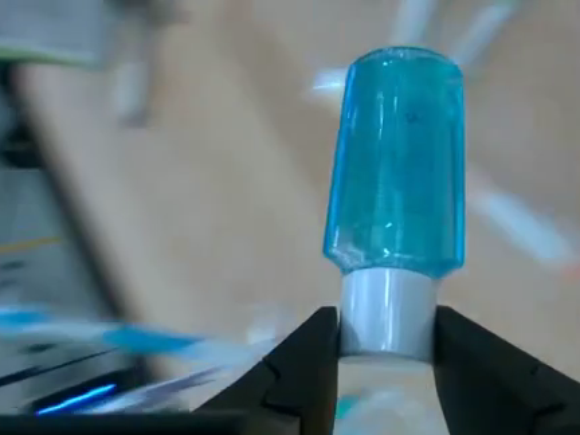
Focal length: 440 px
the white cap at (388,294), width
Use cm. 2.0
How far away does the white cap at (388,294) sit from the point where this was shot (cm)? 9.3
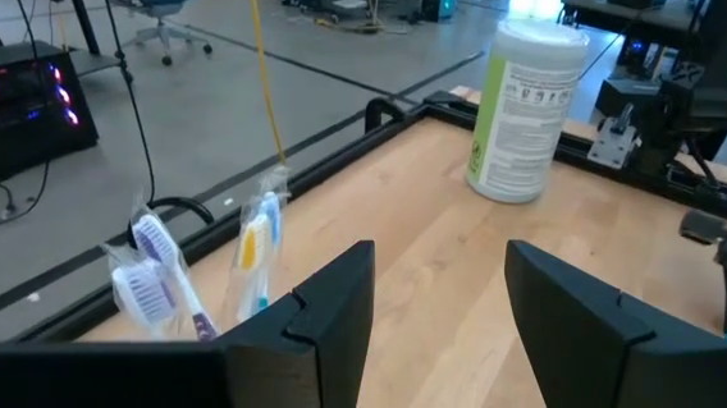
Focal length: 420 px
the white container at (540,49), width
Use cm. 9.9
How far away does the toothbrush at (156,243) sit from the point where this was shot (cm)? 23.3
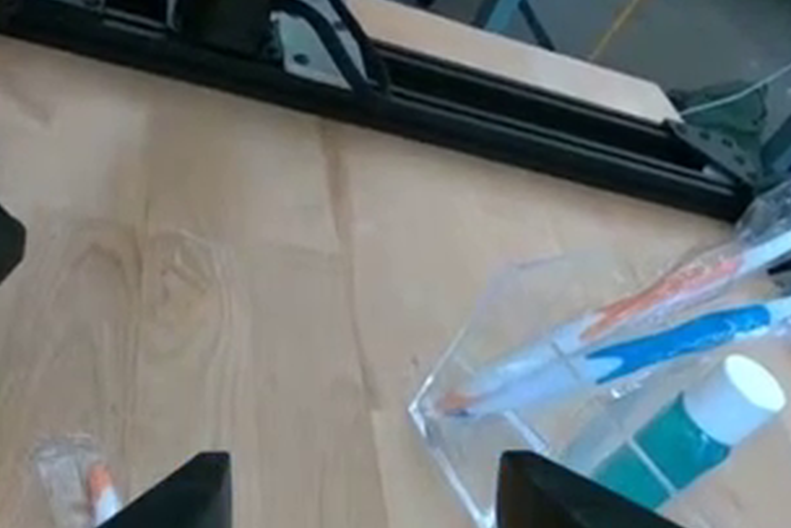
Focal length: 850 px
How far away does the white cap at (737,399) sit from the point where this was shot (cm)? 26.3
